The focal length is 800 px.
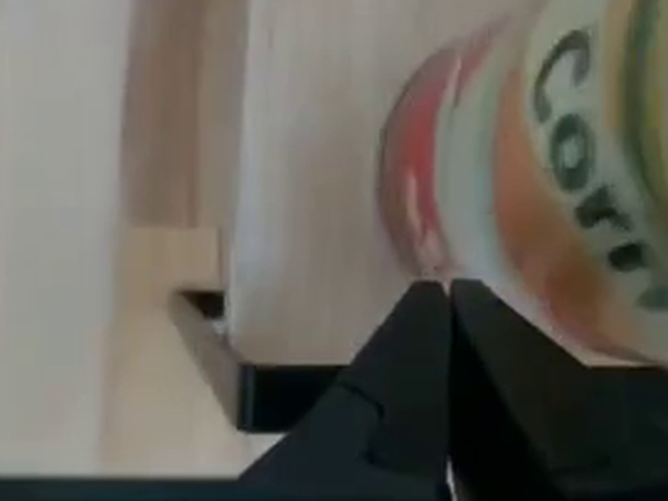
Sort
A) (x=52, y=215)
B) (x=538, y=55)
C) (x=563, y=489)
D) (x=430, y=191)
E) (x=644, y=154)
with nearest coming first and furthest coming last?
1. (x=563, y=489)
2. (x=644, y=154)
3. (x=538, y=55)
4. (x=430, y=191)
5. (x=52, y=215)

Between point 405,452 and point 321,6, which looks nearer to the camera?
point 405,452

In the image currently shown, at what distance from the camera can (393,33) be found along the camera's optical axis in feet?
0.53

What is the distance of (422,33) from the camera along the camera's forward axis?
163 millimetres

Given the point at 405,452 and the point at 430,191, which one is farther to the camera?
the point at 430,191

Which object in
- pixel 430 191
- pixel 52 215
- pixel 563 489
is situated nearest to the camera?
pixel 563 489

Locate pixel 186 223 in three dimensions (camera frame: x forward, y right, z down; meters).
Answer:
(0.294, -0.053, -0.010)

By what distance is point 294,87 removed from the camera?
156 mm

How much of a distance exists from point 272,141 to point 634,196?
0.258 ft

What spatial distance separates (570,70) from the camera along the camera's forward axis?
105mm

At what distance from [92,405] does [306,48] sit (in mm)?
178

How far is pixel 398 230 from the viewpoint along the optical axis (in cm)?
15.7

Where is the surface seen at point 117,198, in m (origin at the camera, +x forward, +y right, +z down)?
(0.288, -0.077, -0.019)

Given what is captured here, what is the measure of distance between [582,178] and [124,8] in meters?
0.23

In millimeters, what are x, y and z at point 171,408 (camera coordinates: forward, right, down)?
(293, -58, 55)

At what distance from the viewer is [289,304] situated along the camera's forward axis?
156 millimetres

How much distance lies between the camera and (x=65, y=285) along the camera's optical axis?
28.4 centimetres

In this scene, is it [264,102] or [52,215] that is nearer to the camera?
[264,102]

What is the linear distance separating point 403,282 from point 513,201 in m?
0.05

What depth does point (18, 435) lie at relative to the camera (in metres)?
0.28

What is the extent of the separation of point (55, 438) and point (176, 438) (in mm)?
41

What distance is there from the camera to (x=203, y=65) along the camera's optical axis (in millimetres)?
295
